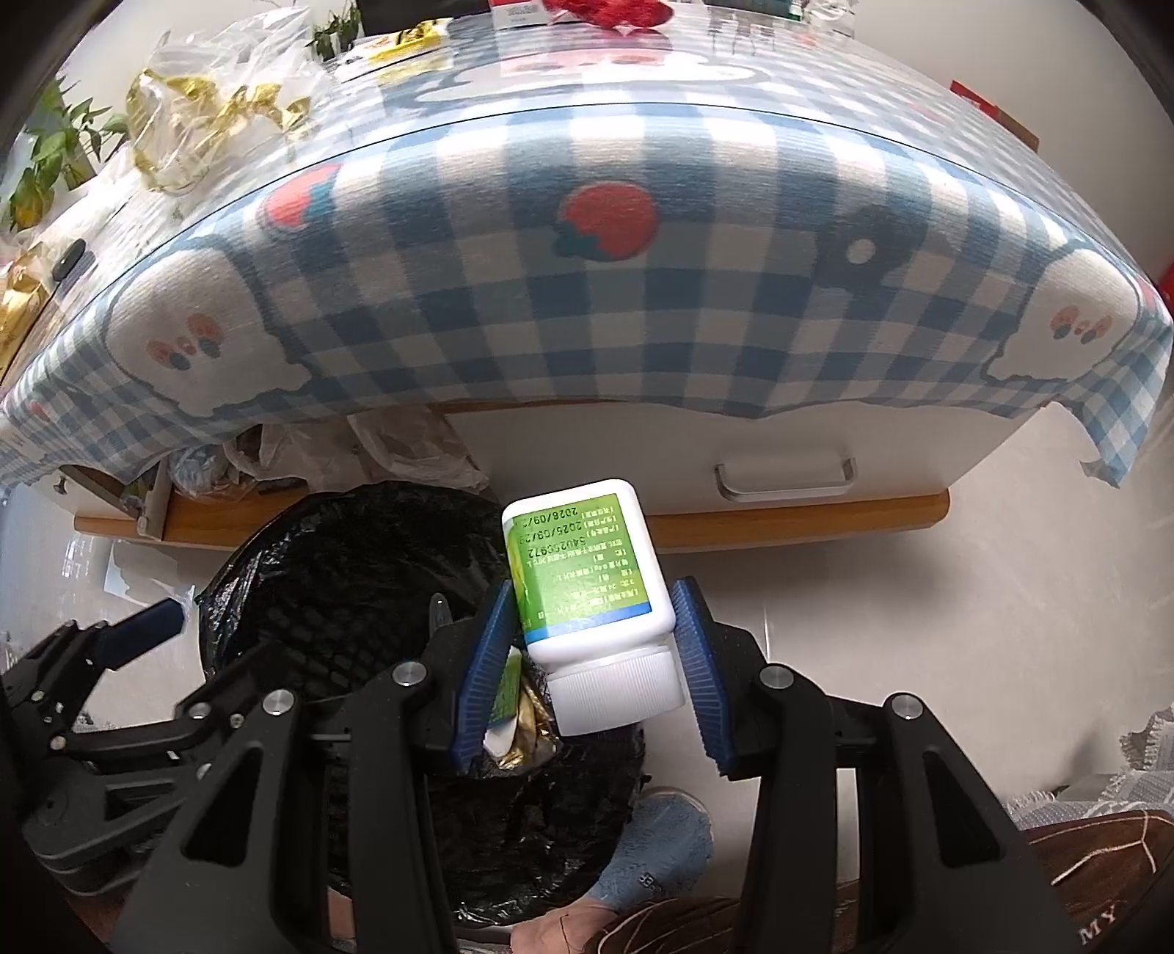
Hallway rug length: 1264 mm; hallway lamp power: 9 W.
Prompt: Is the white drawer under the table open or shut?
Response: The white drawer is shut.

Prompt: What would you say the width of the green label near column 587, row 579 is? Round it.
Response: 0.03 m

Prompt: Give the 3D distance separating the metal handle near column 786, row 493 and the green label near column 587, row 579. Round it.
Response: 0.21 m

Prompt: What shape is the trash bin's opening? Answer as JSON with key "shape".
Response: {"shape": "round"}

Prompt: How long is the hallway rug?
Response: 1264 mm

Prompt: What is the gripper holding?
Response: The gripper is holding a small white plastic bottle with a green label.

